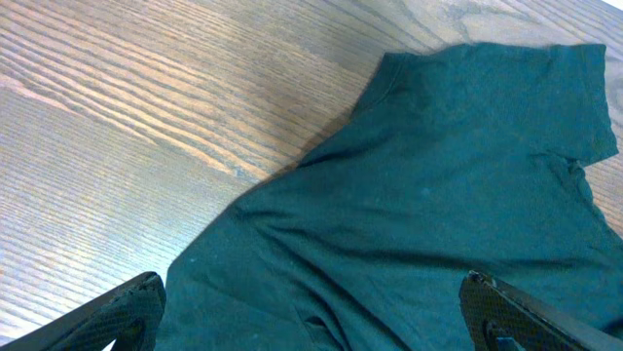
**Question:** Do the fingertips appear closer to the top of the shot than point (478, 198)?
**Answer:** No.

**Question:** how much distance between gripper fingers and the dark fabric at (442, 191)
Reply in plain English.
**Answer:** It measures 26.1 centimetres.

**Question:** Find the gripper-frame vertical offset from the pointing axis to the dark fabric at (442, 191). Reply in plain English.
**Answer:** Go 8.3 centimetres down.

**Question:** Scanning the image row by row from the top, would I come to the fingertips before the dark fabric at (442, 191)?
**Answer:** No.

